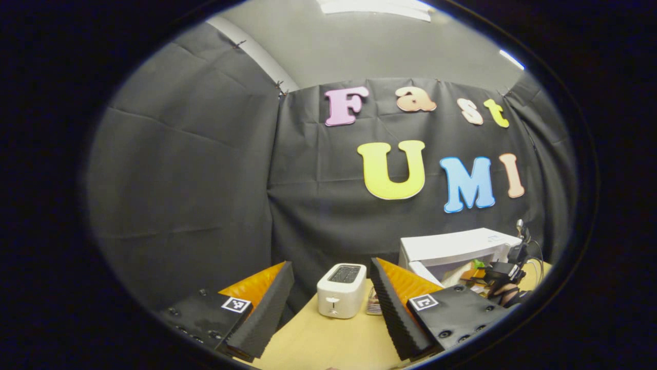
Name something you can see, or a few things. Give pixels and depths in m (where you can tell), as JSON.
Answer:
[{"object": "small wire rack", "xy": [373, 304]}, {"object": "white toaster", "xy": [341, 291], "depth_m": 0.385}]

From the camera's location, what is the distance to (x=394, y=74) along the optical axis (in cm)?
173.2

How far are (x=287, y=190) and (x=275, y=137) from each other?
40.8 cm

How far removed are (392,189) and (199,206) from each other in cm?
82.3

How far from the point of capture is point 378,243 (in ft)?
2.32

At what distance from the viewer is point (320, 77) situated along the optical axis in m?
2.05

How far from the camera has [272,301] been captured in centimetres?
7.8

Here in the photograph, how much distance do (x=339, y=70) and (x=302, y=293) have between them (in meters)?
2.92

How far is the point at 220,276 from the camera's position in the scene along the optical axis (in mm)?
458

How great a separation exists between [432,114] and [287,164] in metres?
0.93

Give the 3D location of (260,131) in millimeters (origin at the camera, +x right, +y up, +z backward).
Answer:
(-397, 365, -835)

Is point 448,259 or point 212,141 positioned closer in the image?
point 448,259

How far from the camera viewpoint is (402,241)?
59.5 centimetres

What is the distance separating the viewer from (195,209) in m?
0.44

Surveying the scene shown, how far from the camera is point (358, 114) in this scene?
34.42 inches

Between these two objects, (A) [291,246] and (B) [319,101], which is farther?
(B) [319,101]

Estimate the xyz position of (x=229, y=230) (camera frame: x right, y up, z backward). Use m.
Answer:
(-0.416, -0.201, -0.573)

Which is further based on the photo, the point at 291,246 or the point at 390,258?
the point at 291,246
